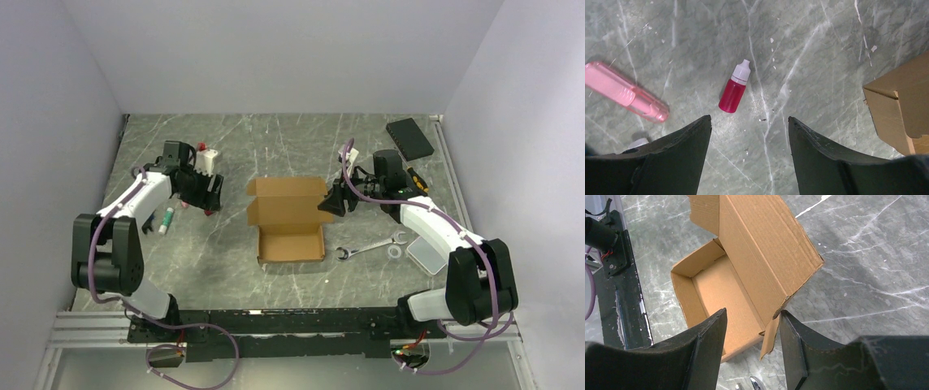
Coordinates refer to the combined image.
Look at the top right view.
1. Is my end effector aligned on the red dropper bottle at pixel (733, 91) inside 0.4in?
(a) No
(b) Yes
(a)
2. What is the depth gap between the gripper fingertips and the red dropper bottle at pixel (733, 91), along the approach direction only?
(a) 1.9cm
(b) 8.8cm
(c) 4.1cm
(c)
